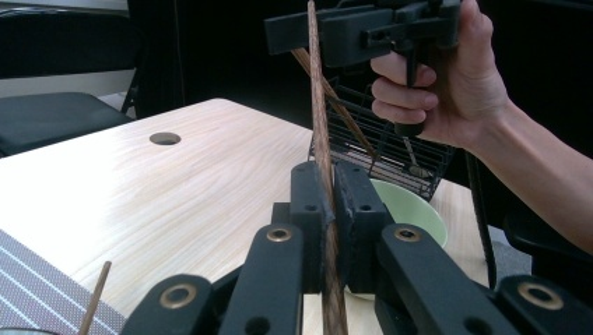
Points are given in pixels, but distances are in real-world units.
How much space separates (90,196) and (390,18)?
0.37 meters

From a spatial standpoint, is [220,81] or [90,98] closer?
[90,98]

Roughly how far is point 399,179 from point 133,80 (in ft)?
3.15

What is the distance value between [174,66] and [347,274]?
1582 millimetres

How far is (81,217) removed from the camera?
0.33 m

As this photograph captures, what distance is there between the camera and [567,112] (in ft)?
3.19

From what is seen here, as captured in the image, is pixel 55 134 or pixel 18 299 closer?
pixel 18 299

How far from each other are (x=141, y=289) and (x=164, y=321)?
0.26m

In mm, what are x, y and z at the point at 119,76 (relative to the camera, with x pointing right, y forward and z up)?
(-941, 1605, 485)

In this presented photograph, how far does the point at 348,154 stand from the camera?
1.826ft

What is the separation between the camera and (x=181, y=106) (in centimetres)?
156.6

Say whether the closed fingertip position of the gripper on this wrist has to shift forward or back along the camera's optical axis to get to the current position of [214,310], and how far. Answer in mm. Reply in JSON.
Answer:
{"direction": "back", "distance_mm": 53}

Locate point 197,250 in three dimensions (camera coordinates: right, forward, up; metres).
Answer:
(-0.103, 0.318, -0.089)

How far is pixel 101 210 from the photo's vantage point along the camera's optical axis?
1.116 feet

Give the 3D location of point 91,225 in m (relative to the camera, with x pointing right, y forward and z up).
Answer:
(-0.217, 0.319, -0.063)

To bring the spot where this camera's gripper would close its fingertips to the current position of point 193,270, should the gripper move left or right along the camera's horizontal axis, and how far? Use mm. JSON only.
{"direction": "left", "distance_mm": 111}

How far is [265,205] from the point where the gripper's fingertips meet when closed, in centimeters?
30.1

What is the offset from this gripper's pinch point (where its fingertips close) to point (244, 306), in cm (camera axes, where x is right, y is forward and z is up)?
(-1.9, -6.2, -1.7)

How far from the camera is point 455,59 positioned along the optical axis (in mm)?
218

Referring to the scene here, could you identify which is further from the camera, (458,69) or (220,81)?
(220,81)

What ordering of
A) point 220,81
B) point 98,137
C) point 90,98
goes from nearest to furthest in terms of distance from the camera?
point 98,137 → point 90,98 → point 220,81

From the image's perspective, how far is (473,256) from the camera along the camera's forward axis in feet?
1.31

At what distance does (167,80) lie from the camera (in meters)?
1.48

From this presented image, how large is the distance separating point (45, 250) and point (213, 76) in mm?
1291

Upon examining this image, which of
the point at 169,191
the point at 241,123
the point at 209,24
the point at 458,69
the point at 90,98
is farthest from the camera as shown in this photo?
the point at 209,24

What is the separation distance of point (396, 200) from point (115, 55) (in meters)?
0.93

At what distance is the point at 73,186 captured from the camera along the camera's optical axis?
1.199ft
